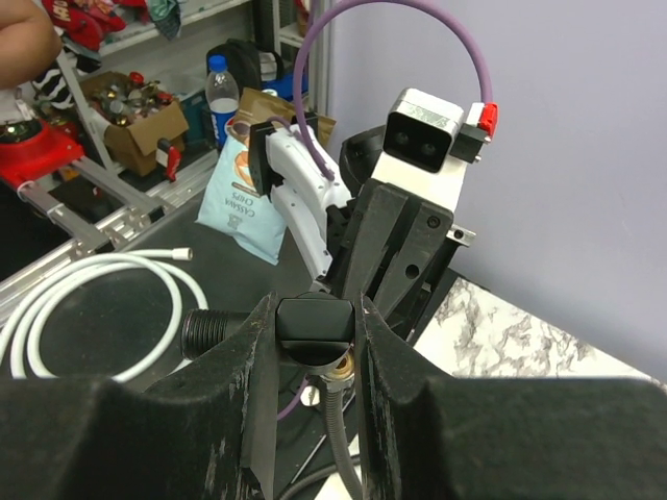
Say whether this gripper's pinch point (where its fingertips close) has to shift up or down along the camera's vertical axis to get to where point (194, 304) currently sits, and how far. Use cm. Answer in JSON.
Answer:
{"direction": "down", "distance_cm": 6.7}

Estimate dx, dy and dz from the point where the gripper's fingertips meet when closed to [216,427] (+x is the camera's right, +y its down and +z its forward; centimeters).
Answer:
(-1.3, 0.8, -8.4)

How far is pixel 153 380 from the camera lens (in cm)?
58.8

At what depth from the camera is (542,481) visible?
0.096ft

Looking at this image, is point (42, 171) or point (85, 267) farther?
point (42, 171)

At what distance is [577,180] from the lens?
1.824 feet

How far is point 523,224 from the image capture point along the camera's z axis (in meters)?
0.648

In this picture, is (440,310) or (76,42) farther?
(76,42)

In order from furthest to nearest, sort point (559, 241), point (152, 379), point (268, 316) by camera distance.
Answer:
point (559, 241), point (152, 379), point (268, 316)

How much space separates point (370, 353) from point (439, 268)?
0.627ft

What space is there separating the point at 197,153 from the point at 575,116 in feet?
6.780

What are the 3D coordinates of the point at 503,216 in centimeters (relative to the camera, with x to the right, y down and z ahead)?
(27.1, -5.8, 65.9)

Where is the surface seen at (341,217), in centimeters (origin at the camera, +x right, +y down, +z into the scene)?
(0.5, -3.6, 42.4)

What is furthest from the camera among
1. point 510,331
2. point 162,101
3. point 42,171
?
point 162,101

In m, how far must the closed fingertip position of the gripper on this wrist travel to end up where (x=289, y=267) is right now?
0.601

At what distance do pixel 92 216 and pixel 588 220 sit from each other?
89.1 cm

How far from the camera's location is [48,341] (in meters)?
0.622

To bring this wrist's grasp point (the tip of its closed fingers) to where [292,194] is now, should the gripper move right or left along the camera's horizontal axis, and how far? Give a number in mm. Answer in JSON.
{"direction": "left", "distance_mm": 56}

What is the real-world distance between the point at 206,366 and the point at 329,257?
460 mm

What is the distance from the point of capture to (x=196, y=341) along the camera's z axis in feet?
0.491

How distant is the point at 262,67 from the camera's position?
86.69 inches

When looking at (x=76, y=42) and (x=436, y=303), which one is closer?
(x=436, y=303)

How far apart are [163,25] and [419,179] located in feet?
6.795

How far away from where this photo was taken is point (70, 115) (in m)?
1.808

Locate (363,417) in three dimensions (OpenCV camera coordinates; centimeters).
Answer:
(0.7, 4.2, 10.3)

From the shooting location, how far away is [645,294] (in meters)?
0.597

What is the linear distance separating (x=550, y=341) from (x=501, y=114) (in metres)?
0.376
